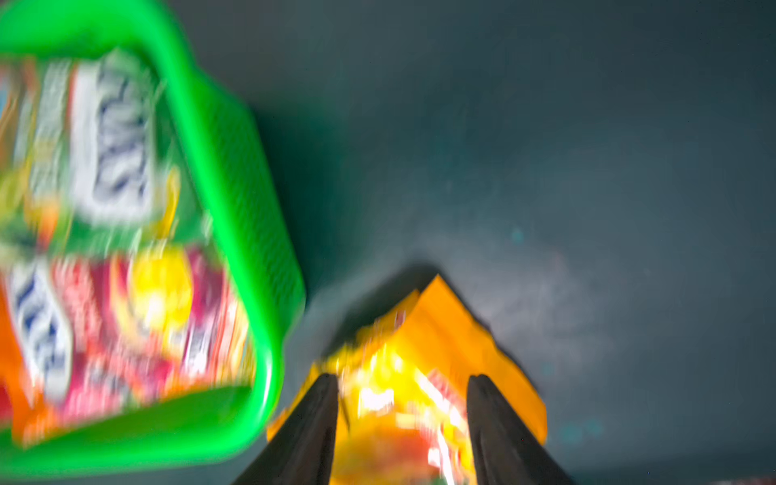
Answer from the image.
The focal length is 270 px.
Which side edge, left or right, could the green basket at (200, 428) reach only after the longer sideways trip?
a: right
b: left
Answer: a
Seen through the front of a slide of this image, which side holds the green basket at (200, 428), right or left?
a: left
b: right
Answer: a
